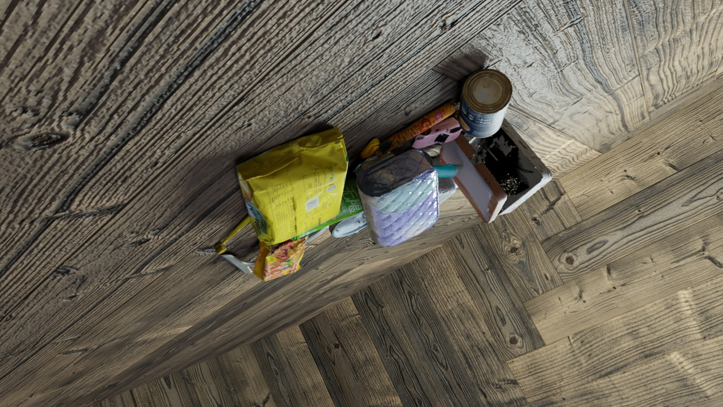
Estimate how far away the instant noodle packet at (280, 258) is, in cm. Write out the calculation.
Edges: (253, 273), (306, 236)
Real size ≈ 14.0 cm
Apparent size = sqrt((306 - 253)^2 + (273 - 236)^2) = 65 px
Focal length ≈ 520 px
Distance = focal length * real size / apparent size = 520 * 14.0 / 65 = 112.0 cm
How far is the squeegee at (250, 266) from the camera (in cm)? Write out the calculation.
Edges: (220, 256), (327, 228)
Real size ≈ 25.3 cm
Apparent size = sqrt((327 - 220)^2 + (256 - 228)^2) = 111 px
Distance = focal length * real size / apparent size = 520 * 25.3 / 111 = 118.5 cm
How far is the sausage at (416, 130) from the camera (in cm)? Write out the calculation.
Edges: (376, 152), (456, 104)
Real size ≈ 15.6 cm
Apparent size = sqrt((456 - 376)^2 + (152 - 104)^2) = 93 px
Distance = focal length * real size / apparent size = 520 * 15.6 / 93 = 87.2 cm
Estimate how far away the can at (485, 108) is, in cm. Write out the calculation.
Edges: (485, 69), (485, 137)
Real size ≈ 10.9 cm
Apparent size = 137 - 69 = 68 px
Distance = focal length * real size / apparent size = 520 * 10.9 / 68 = 83.4 cm
